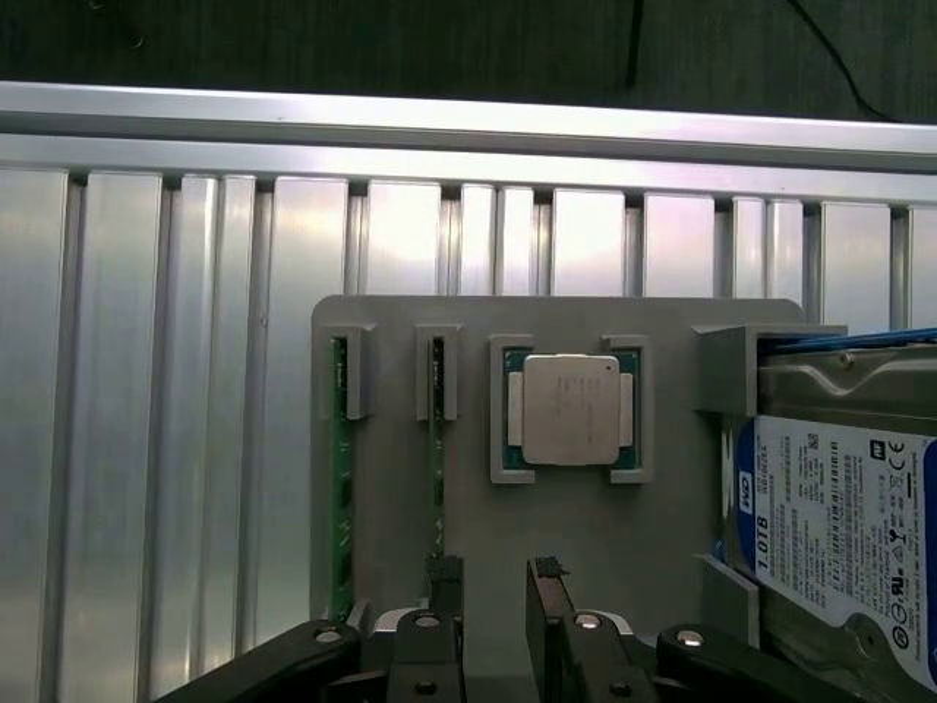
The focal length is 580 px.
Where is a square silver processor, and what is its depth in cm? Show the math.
Location: (571, 391)
Endpoints: (570, 355), (570, 465)
Size in the image = 465 - 355 = 110 px
Physical size ≈ 4.3 cm
Depth = focal length · physical size / size in the image = 580 · 4.3 / 110 = 22.7 cm
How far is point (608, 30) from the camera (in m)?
1.14
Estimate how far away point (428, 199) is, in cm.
24.8
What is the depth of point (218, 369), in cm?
24.3
